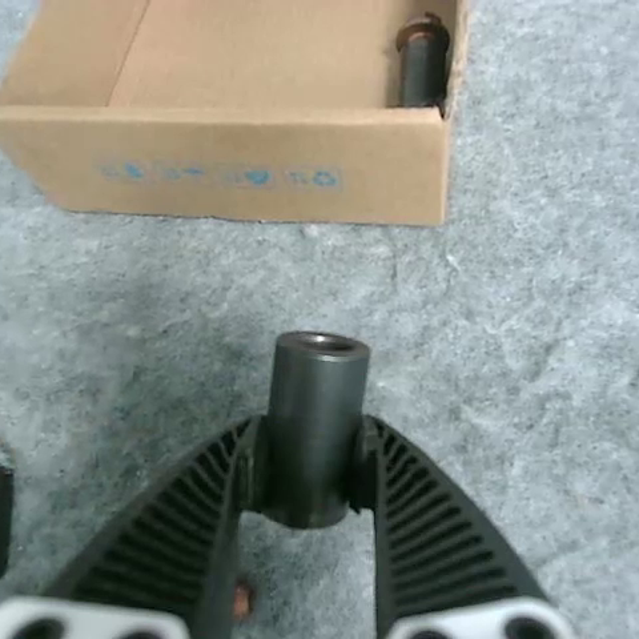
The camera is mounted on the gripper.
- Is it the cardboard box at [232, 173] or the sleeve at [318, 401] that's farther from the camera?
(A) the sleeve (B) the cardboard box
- B
